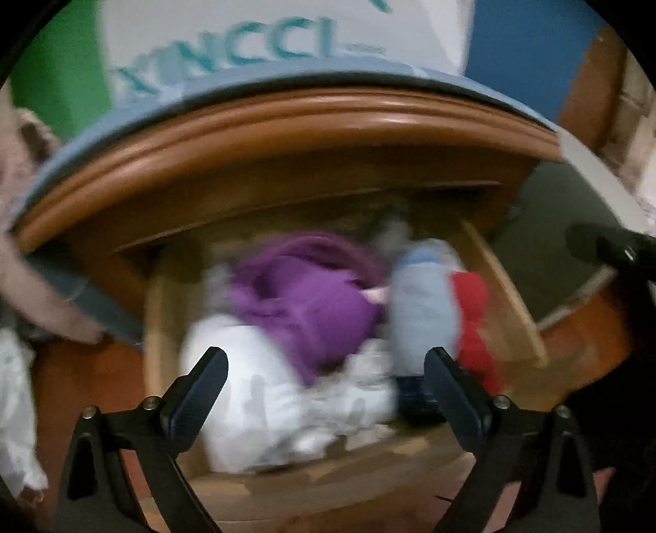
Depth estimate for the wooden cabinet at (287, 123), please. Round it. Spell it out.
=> nine centimetres
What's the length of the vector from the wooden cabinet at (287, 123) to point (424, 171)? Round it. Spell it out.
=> eleven centimetres
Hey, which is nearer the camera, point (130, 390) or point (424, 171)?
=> point (424, 171)
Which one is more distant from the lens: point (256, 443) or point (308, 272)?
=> point (308, 272)
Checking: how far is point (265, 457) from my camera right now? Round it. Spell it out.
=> thirteen centimetres
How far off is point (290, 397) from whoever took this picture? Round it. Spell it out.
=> fifteen centimetres
